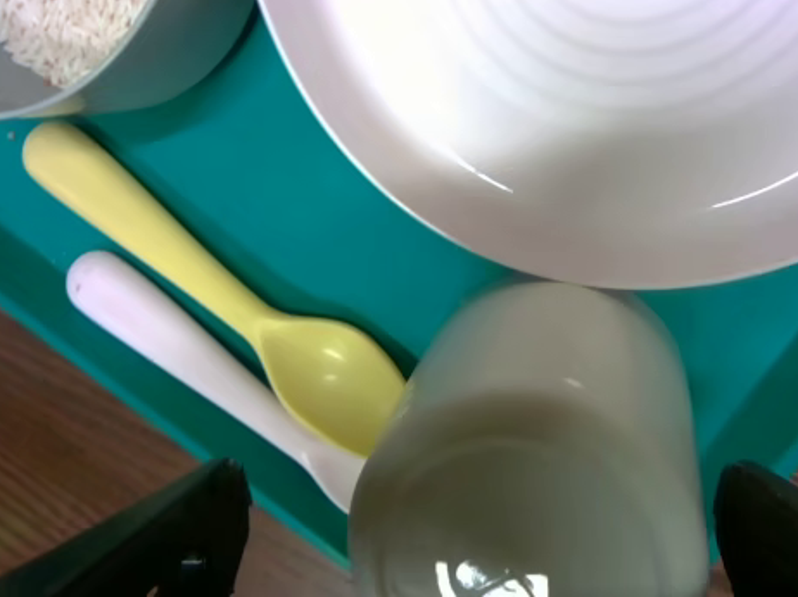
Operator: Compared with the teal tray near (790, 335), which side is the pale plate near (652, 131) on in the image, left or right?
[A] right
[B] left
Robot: B
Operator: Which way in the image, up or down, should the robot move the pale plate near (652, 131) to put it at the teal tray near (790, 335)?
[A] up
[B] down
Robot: B
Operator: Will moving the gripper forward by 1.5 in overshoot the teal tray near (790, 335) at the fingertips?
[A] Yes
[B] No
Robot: B
